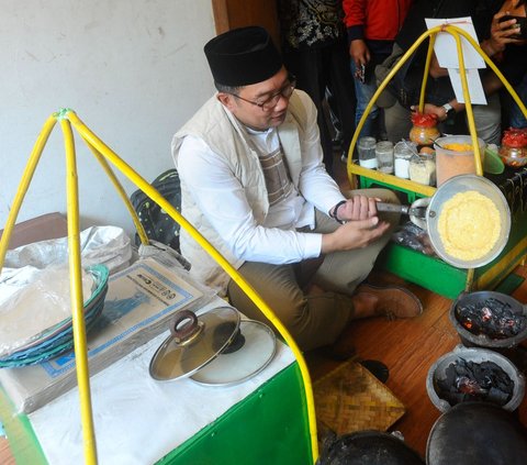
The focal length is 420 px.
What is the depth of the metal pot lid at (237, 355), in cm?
84.2
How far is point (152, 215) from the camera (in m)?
1.841
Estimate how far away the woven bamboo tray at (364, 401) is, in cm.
122.7
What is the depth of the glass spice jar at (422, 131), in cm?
164.9
